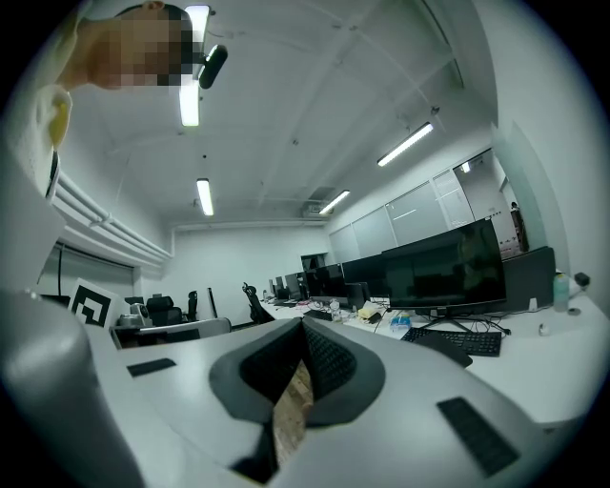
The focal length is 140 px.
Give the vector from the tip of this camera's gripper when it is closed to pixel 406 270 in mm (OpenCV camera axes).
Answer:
(571, 77, 582)

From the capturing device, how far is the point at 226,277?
3369 millimetres

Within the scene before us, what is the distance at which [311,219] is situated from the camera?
475.5 centimetres

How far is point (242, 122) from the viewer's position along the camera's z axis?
1.63 meters

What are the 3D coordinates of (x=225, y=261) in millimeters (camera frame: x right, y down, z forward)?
(-2053, 391, 3471)

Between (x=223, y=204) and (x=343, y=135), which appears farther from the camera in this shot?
(x=223, y=204)

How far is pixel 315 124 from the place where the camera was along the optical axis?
203.6 cm

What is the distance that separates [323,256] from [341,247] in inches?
38.80

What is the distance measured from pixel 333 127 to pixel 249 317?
4604 mm

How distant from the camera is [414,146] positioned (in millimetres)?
2190

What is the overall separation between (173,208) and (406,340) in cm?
460.0

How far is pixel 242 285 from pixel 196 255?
1413 mm

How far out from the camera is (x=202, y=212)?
337.8 centimetres

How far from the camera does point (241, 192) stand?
323.1cm

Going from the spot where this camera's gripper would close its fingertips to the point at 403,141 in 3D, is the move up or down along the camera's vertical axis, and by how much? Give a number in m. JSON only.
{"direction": "up", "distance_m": 1.813}

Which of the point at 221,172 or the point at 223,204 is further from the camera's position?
the point at 223,204

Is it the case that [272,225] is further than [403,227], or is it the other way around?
[272,225]

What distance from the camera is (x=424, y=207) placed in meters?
2.32

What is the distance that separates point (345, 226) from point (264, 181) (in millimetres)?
2648

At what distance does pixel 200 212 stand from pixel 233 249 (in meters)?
1.38

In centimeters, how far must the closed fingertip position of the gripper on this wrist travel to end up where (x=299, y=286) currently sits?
194.8

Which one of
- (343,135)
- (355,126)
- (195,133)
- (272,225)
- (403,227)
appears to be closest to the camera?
(195,133)

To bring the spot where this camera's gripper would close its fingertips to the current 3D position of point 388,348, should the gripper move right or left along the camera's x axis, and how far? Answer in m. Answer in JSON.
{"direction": "right", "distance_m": 0.049}

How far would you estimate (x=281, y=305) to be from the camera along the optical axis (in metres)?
2.08

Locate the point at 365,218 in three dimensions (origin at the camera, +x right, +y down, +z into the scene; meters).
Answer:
(1.643, -0.747, 3.628)

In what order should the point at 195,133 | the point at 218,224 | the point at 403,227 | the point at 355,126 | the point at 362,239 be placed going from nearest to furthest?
the point at 195,133
the point at 355,126
the point at 403,227
the point at 218,224
the point at 362,239

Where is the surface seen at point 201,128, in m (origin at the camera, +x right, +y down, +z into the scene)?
(-1.485, -1.721, 1.459)
